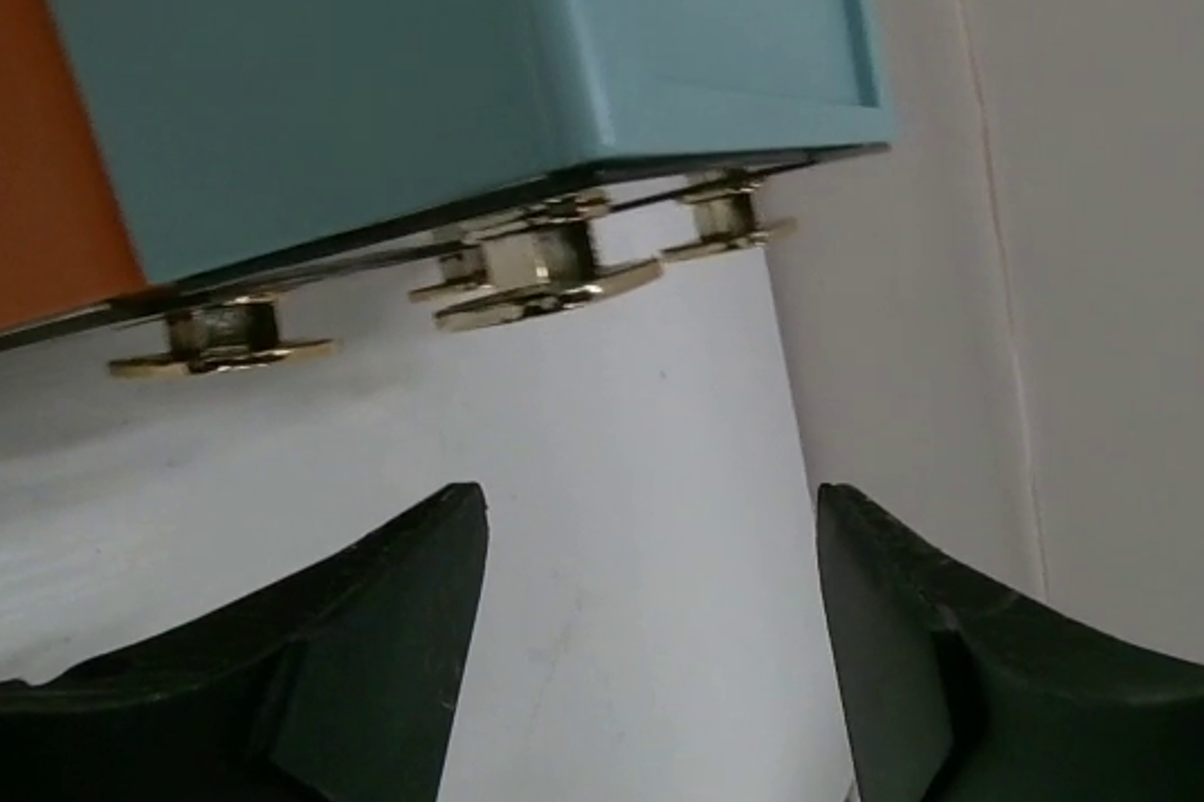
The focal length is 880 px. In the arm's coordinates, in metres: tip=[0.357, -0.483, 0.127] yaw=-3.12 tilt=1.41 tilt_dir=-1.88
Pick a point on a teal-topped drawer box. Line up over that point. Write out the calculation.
Teal-topped drawer box: at (322, 46)
Where the gripper would land: (204, 550)
Error right in the picture ≈ -0.078 m (measured parallel to the ground, though from here the point appears right of the landing spot)
Error up in the picture ≈ 0.034 m
Picture right, in the arm's axes = (cos(yaw), sin(yaw)) = (cos(-3.12), sin(-3.12)) = (-1.000, -0.022)
Picture up, in the arm's axes = (-sin(yaw), cos(yaw)) = (0.022, -1.000)
Move = error right * picture right + error up * picture up = -0.078 * (-1.000, -0.022) + 0.034 * (0.022, -1.000) = (0.079, -0.032) m
Target = tip + move = (0.357, -0.483) + (0.079, -0.032) = (0.436, -0.515) m
Distance to move = sqrt(0.079^2 + (-0.032)^2) = 0.085 m
Lined up before moving (within 0.02 m)? 0.085 >= 0.02, so no
